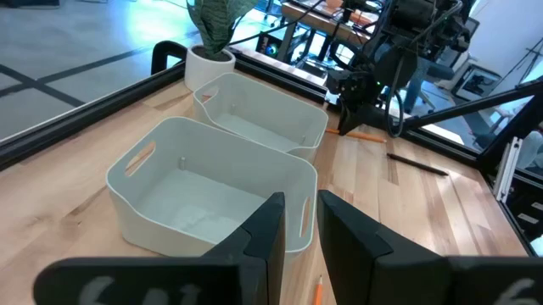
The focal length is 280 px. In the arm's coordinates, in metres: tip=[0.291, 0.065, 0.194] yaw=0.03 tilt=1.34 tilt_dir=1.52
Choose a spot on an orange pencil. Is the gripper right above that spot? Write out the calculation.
Orange pencil: pixel (319, 285)
Where the gripper would land: below the image
Error right in the image ≈ 0.103 m
Error up in the image ≈ 0.094 m
Image right, in the arm's axes = (cos(yaw), sin(yaw)) = (cos(0.03), sin(0.03)) = (1.000, 0.030)
Image up, in the arm's axes = (-sin(yaw), cos(yaw)) = (-0.030, 1.000)
Move = error right × image right + error up × image up = 0.103 × (1.000, 0.030) + 0.094 × (-0.030, 1.000) = (0.100, 0.097) m
Target = tip + move = (0.291, 0.065) + (0.100, 0.097) = (0.391, 0.162) m
Length of the move = √(0.100² + 0.097²) = 0.139 m
Lined up (within 0.02 m)? 0.139 ≥ 0.02, so no
